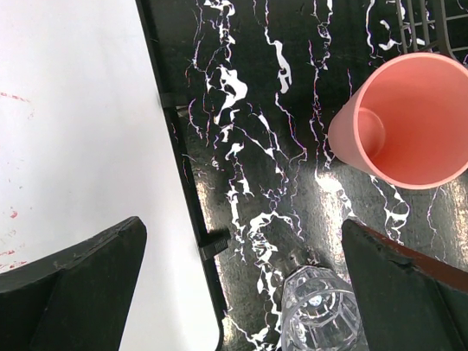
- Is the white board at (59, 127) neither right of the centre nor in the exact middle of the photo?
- Yes
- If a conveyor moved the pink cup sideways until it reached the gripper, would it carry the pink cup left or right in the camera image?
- Left
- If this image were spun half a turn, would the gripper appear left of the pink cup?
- No
